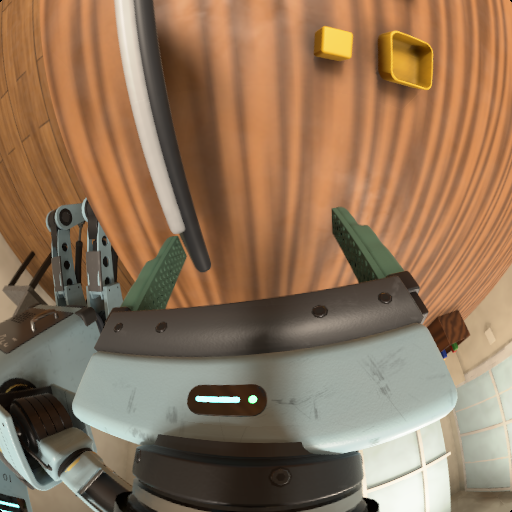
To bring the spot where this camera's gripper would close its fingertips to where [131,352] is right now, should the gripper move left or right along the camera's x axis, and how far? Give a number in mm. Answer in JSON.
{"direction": "left", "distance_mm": 39}

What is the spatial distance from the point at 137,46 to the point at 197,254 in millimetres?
103

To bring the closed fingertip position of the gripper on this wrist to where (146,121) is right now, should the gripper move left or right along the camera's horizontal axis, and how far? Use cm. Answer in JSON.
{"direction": "left", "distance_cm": 4.0}

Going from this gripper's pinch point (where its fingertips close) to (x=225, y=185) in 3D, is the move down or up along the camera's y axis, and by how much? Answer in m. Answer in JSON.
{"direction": "up", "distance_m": 0.063}

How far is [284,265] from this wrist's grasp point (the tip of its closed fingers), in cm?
18.0

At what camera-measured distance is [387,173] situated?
0.719 feet

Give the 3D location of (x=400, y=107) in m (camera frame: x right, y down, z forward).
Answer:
(0.158, -0.163, 0.161)

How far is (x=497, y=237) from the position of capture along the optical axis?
289 mm

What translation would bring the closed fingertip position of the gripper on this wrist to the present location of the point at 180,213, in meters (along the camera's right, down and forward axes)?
(-0.034, -0.003, -0.057)

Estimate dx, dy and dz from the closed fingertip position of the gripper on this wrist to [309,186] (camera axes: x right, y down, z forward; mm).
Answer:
(63, -63, 83)

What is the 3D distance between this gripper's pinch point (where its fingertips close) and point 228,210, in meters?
0.115

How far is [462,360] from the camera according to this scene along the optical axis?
6.221ft

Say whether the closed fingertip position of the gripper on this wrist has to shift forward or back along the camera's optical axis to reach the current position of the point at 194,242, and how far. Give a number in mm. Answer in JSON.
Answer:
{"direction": "back", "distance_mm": 44}

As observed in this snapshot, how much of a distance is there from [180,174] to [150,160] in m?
0.015

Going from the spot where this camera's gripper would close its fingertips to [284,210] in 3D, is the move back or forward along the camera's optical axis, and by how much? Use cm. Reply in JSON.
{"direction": "forward", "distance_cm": 10.6}

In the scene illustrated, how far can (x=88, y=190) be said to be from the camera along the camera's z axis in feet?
0.715

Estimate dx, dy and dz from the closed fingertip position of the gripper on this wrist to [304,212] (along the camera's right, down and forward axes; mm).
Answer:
(61, -37, 108)

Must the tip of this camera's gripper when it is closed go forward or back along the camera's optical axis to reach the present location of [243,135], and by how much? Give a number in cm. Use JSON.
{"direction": "forward", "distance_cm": 4.2}

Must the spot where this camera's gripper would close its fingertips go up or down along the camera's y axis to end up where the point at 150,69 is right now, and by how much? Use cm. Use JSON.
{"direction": "up", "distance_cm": 5.1}
